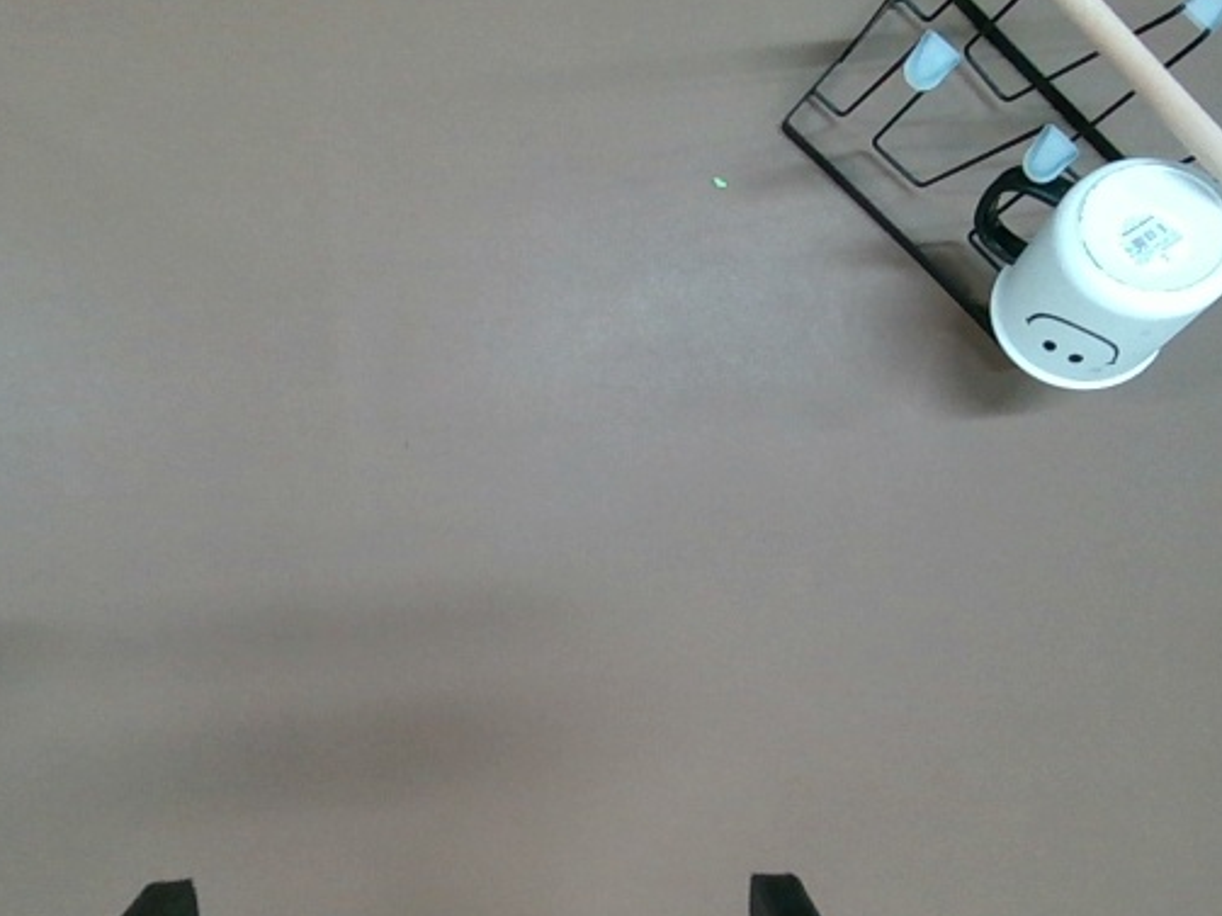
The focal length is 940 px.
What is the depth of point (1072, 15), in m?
0.441
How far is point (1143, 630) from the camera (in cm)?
63.2
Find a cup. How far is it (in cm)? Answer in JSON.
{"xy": [1140, 246], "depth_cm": 44.8}
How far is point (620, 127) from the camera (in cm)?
60.0
